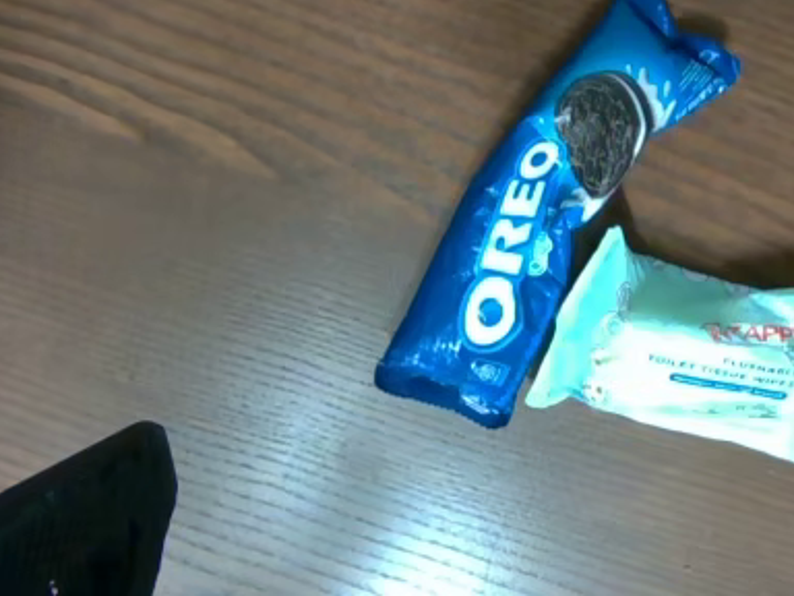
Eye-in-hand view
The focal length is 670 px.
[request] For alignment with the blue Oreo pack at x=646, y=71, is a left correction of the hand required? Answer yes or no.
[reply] No.
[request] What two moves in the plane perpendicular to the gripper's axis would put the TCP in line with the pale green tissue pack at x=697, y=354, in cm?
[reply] The gripper should go 8.1 cm right and 8.8 cm down.
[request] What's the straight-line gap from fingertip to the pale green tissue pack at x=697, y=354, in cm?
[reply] The gap is 18.6 cm.
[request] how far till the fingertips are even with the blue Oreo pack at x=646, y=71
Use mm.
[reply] About 191 mm, forward only.
